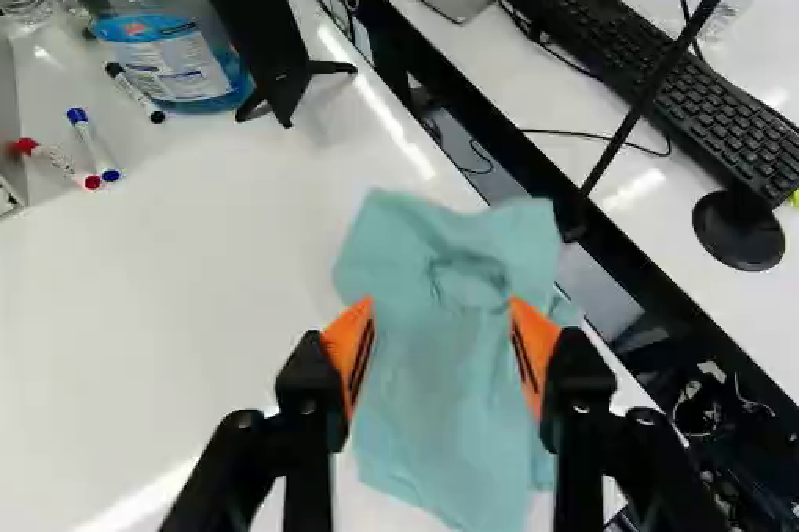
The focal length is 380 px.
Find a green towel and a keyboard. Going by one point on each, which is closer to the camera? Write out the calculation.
Green towel: at (443, 433), depth ~ 28.3 cm
Keyboard: at (718, 124), depth ~ 39.4 cm
Compare the depths: 28.3 < 39.4
Answer: green towel
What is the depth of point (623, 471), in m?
0.114
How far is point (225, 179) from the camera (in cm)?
40.3
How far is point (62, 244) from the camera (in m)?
0.370
